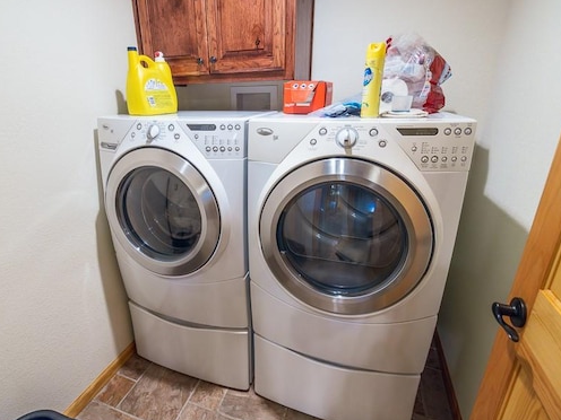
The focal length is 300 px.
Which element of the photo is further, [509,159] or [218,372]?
[218,372]

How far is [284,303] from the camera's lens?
3.71ft

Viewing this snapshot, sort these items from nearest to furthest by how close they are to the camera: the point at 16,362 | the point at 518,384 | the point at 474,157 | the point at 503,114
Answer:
the point at 518,384 → the point at 16,362 → the point at 503,114 → the point at 474,157

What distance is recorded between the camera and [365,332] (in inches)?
42.5

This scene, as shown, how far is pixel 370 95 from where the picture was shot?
969 millimetres

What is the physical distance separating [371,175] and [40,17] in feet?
3.99

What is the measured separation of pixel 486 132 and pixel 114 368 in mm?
2082

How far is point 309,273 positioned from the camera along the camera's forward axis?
109 cm

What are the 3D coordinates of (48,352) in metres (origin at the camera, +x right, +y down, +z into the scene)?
(-0.92, 0.56, 1.09)

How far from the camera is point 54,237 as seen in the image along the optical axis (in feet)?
3.47

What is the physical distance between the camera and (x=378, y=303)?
1004 mm

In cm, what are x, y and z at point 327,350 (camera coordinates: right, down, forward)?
(17, 53, 115)

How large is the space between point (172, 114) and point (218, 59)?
0.32 m

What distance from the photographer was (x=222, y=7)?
1.18 m

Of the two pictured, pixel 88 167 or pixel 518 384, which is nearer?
pixel 518 384

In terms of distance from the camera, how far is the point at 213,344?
134 centimetres

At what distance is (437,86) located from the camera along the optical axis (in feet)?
3.71

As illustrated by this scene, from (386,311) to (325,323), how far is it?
216 mm

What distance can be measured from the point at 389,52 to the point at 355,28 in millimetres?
423

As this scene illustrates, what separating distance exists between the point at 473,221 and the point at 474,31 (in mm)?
833

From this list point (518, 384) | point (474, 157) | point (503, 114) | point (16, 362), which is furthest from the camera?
point (474, 157)

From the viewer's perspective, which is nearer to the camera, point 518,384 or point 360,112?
point 518,384

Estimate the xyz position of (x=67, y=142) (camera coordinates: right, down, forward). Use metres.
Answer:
(-0.83, -0.26, 1.07)
